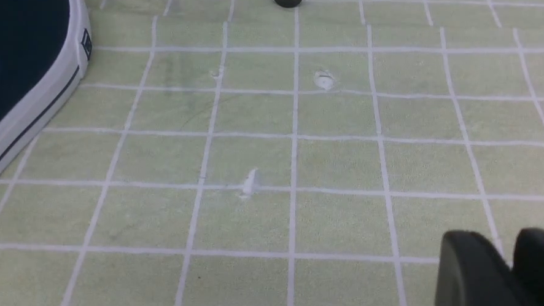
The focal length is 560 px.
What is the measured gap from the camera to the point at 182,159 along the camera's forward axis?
301 mm

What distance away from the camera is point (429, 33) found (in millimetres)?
380

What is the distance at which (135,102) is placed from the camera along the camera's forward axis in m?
0.334

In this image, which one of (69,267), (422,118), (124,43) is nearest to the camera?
(69,267)

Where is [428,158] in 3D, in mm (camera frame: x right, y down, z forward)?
(84, 3, 300)

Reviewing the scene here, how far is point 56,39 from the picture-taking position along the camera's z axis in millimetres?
329

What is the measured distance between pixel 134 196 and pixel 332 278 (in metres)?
0.108

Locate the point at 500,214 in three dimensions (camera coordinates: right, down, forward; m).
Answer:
(0.110, 0.030, 0.273)

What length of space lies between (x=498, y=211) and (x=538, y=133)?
66 mm

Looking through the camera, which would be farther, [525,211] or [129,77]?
[129,77]

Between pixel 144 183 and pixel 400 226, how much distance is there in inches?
5.14

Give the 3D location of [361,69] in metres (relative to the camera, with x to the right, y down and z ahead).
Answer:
(0.057, -0.054, 0.355)

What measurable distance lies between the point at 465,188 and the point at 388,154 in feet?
0.140

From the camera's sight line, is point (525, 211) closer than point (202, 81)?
Yes

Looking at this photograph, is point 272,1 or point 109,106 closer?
point 109,106

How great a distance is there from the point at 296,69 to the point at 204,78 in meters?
0.059

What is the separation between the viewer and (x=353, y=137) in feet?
1.021

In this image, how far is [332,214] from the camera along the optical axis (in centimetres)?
27.4

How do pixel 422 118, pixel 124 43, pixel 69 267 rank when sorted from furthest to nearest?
pixel 124 43 > pixel 422 118 > pixel 69 267

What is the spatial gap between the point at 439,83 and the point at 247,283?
0.180 m

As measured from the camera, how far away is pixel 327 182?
28.8 centimetres

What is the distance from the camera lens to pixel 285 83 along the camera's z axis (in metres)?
0.346

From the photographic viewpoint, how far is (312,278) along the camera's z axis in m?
0.249
